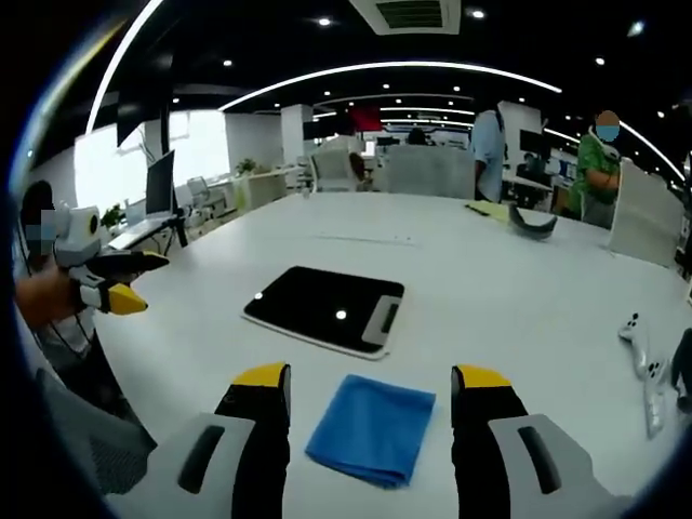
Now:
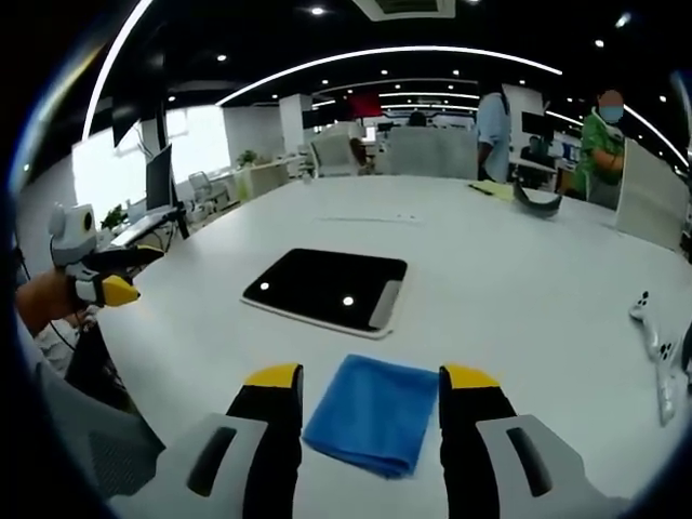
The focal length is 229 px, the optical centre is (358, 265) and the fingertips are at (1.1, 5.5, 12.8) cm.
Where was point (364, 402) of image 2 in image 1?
[363, 420]
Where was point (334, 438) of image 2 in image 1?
[335, 452]
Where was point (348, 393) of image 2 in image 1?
[348, 411]
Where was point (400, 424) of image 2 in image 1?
[397, 440]
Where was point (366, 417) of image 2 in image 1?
[365, 434]
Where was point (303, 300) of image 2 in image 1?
[303, 319]
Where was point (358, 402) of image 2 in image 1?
[357, 420]
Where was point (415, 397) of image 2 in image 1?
[411, 415]
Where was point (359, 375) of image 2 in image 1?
[358, 395]
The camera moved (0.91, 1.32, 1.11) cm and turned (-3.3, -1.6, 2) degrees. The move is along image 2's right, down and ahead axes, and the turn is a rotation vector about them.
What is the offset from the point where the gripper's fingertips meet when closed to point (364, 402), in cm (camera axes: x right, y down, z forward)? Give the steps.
Same point in image 1: (363, 420)
Lens distortion: too large to triangulate
Estimated depth ≈ 16.7 cm
Right of the camera ≈ 0.5 cm
Down from the camera ≈ 11.6 cm
From the fingertips = (right, down, depth) - fingertips = (0.5, 11.6, 16.7) - (1.1, 5.5, 12.8) = (-0.6, 6.1, 3.9) cm
Between the fingers? no
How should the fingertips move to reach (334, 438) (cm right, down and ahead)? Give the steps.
Same point in image 1: (335, 452)
Lens distortion: too large to triangulate
Estimated depth ≈ 14.1 cm
Right of the camera ≈ -1.9 cm
Down from the camera ≈ 13.6 cm
From the fingertips = (right, down, depth) - fingertips = (-1.9, 13.6, 14.1) - (1.1, 5.5, 12.8) = (-3.0, 8.1, 1.3) cm
Between the fingers? no
